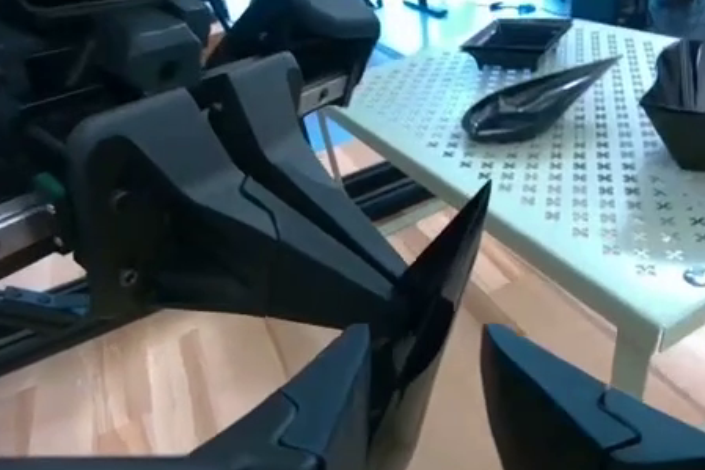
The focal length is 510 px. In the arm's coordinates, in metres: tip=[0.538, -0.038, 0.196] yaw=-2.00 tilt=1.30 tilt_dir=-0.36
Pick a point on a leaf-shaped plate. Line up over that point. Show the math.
Leaf-shaped plate: pixel (441, 283)
Where the gripper would land: (439, 354)
Offset right in the image ≈ 0.003 m
Offset up in the image ≈ 0.009 m
Image right, in the arm's axes = (cos(yaw), sin(yaw)) = (cos(-2.00), sin(-2.00)) = (-0.416, -0.909)
Image up, in the arm's axes = (-sin(yaw), cos(yaw)) = (0.909, -0.416)
Move = offset right * image right + offset up * image up = 0.003 * (-0.416, -0.909) + 0.009 * (0.909, -0.416) = (0.007, -0.006) m
New position = tip + move = (0.538, -0.038) + (0.007, -0.006) = (0.545, -0.044) m
Distance to move = sqrt(0.007^2 + (-0.006)^2) = 0.009 m
Already lined up (within 0.02 m)? 0.009 < 0.02, so yes
